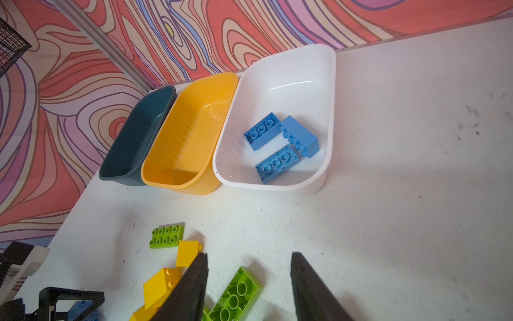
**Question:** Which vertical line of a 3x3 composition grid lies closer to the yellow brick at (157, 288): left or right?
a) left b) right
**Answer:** a) left

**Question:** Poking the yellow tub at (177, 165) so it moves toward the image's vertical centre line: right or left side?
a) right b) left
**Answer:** b) left

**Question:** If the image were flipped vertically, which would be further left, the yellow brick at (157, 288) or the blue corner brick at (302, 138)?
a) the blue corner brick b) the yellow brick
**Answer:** b) the yellow brick

